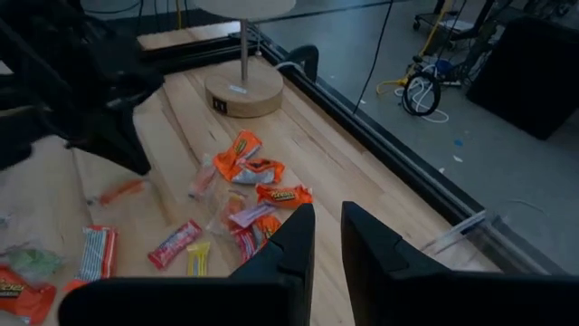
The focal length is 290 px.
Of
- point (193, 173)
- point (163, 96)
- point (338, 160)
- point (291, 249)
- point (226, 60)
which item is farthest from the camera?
point (226, 60)

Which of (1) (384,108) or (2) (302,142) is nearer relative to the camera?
(2) (302,142)

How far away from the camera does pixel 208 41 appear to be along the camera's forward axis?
25.37 inches

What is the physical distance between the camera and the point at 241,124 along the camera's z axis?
0.491 m

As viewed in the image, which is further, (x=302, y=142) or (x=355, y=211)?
(x=302, y=142)

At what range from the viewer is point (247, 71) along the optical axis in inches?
21.52

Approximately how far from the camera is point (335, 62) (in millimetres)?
2448

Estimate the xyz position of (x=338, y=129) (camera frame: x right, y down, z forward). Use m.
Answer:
(0.080, -0.060, 0.507)

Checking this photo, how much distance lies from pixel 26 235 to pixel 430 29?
3.595 metres

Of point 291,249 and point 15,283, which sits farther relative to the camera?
point 15,283

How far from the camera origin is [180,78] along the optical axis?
1.869 feet

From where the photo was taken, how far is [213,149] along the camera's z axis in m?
0.444

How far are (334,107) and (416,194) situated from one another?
204mm

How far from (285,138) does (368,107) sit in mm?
1695

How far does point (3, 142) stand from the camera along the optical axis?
0.219 metres

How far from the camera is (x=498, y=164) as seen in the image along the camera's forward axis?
1.741 metres

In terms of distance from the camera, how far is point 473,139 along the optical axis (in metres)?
1.893

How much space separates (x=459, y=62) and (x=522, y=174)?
1.273 meters

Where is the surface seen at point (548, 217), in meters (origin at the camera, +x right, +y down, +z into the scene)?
(1.319, 0.276, 1.495)

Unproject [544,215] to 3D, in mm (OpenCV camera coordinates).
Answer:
(1302, 264, 1503)

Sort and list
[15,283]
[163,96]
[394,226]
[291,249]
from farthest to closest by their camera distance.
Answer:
[163,96], [394,226], [15,283], [291,249]

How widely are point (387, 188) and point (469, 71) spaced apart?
2508mm

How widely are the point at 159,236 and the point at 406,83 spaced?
79.78 inches
